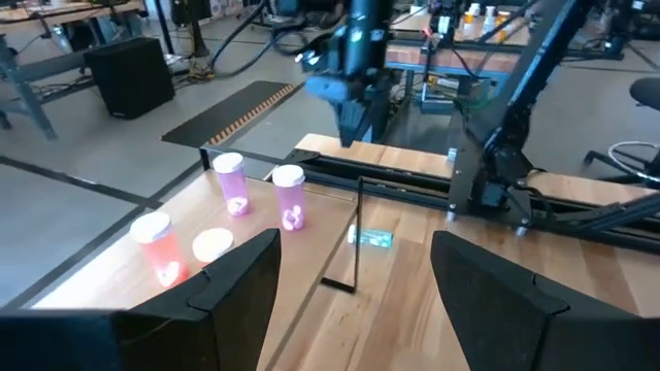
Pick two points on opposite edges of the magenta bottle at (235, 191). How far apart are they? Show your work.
Physical size ≈ 6.2 cm
Edge pixels: (226, 154), (241, 214)
Size in the image = √((241 − 226)² + (214 − 154)²) = 62 px
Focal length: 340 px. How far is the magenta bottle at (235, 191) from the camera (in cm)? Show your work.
Depth = focal length × physical size / size in the image = 340 × 6.2 / 62 = 34.0 cm
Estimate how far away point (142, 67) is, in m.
2.977
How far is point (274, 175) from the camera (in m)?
0.295
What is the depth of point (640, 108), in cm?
272.7
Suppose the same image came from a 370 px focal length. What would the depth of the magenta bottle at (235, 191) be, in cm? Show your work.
Depth = focal length × physical size / size in the image = 370 × 6.2 / 62 = 37.0 cm
